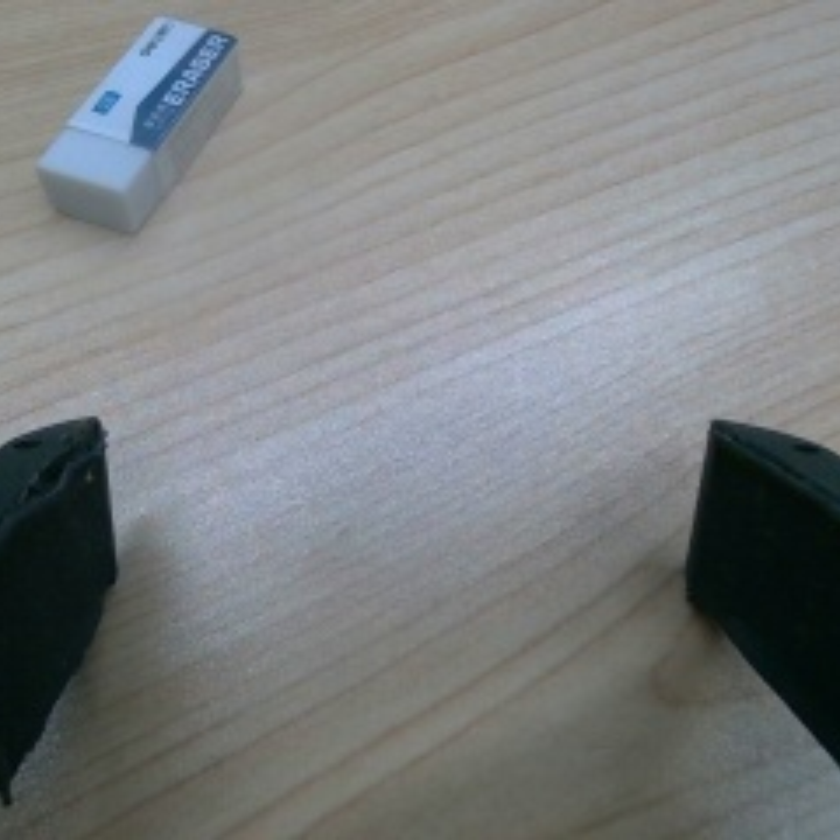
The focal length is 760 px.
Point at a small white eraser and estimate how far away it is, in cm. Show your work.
Location: (120, 152)
Edge pixels: (100, 86), (190, 158)
Size in pixels = sqrt((190 - 100)**2 + (158 - 86)**2) = 115 px
Physical size ~ 1.9 cm
Depth = focal length * physical size / size in pixels = 760 * 1.9 / 115 = 12.6 cm
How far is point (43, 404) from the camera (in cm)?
11.5
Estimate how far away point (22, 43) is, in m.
0.156
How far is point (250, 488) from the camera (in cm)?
10.8
